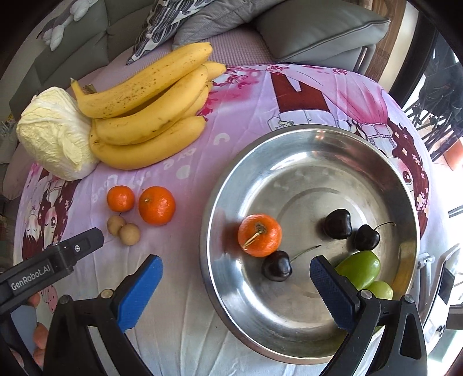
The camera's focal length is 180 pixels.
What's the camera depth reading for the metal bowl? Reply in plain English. The depth of the metal bowl is 7.8 inches.
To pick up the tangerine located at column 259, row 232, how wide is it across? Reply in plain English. The tangerine located at column 259, row 232 measures 1.6 inches across.
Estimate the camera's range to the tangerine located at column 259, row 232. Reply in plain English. The picture puts the tangerine located at column 259, row 232 at a depth of 5.9 inches.
